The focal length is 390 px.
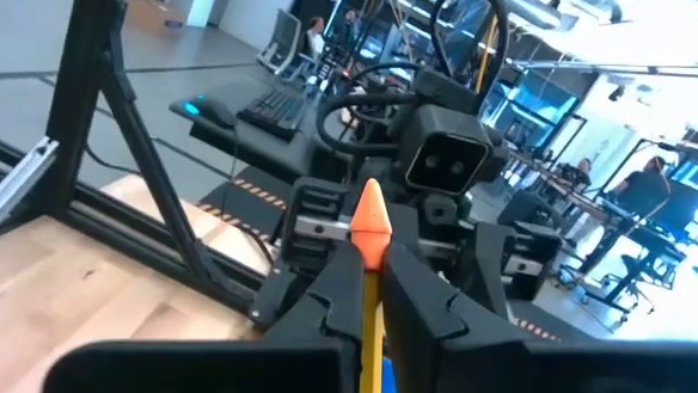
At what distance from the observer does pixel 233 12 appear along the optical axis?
5.499 m

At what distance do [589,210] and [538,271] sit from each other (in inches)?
182.56

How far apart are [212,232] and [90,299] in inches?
8.97

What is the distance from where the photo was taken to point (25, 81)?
98.16 inches

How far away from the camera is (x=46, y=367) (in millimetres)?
345

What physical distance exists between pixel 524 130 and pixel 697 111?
173.7cm

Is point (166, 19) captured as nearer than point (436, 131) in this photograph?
No

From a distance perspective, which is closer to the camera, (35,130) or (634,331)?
(35,130)

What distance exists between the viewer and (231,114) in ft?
3.075

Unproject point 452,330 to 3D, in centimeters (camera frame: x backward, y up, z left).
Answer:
(-6.3, -2.2, -1.7)

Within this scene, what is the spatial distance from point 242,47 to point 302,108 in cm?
481.6

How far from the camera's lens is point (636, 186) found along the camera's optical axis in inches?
155.67

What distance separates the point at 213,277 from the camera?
514 millimetres

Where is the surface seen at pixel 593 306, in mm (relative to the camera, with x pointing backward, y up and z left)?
(-4057, -1131, -2515)

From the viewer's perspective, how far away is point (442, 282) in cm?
8.2

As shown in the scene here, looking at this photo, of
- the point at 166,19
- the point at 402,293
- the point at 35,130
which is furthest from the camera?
the point at 166,19

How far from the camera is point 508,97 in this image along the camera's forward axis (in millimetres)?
5121

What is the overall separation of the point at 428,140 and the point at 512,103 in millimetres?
5429

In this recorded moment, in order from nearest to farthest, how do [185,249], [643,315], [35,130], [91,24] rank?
[91,24]
[185,249]
[35,130]
[643,315]

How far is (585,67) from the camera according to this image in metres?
4.687

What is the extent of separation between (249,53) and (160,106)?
2.574 meters

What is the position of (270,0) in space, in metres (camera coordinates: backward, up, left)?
(-5.305, 2.723, 1.089)
